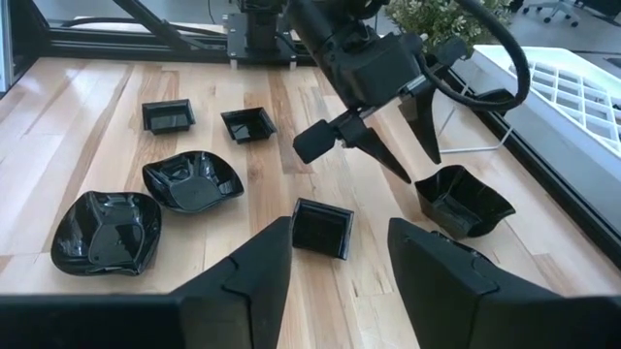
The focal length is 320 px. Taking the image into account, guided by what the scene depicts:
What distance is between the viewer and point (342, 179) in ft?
1.300

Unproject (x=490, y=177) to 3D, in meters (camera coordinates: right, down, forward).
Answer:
(0.252, 0.002, 0.438)

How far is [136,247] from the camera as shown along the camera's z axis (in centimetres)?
28.4

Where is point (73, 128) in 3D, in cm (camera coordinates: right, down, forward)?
(-30.2, -6.1, 39.7)

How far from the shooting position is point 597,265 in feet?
1.160

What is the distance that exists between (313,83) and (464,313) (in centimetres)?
52.8

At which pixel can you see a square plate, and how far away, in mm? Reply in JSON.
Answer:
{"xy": [322, 228], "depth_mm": 331}

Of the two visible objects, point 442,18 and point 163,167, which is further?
point 442,18

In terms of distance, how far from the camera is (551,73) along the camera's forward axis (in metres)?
0.356

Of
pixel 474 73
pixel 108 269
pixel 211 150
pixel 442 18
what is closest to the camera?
pixel 108 269

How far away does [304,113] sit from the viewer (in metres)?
0.487

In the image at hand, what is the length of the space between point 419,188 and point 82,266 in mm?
343

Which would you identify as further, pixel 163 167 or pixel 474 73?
pixel 474 73

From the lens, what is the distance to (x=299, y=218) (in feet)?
1.106

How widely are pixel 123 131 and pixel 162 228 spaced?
0.560 feet

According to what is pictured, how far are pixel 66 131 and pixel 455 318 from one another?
1.562ft

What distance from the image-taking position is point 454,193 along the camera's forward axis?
391 mm

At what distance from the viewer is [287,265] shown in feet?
0.315
